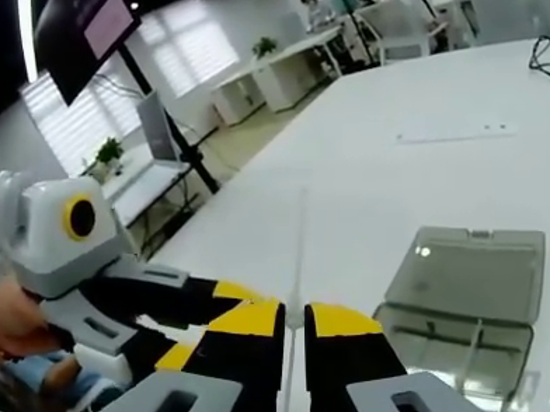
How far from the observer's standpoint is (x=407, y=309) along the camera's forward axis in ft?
0.874

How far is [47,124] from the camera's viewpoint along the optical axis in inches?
145.12

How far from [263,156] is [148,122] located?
42.9 cm

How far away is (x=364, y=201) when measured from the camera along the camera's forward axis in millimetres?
496

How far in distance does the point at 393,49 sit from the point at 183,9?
4650mm

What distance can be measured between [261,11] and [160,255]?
253.36 inches

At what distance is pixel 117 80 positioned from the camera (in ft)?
13.800

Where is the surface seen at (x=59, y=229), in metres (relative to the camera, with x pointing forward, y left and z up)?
(0.139, 0.125, -0.018)

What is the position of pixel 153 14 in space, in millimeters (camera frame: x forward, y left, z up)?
(4290, 2323, 3422)

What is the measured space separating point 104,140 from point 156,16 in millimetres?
2485

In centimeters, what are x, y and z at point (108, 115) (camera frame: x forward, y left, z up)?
(426.8, 283.3, 142.9)

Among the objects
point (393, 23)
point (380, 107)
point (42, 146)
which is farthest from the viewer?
point (42, 146)

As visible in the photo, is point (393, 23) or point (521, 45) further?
point (393, 23)

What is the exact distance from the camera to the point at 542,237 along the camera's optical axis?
0.220 m

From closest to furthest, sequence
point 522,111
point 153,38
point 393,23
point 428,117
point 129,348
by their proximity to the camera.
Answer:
point 129,348 < point 522,111 < point 428,117 < point 393,23 < point 153,38

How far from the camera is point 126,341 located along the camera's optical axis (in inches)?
4.91

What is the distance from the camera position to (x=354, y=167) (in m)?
0.597

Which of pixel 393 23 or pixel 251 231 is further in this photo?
pixel 393 23

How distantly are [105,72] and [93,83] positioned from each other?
0.293m

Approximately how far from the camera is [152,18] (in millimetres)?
4297

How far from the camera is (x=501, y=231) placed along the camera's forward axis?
262mm

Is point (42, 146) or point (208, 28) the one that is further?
point (208, 28)

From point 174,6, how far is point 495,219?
6037 mm
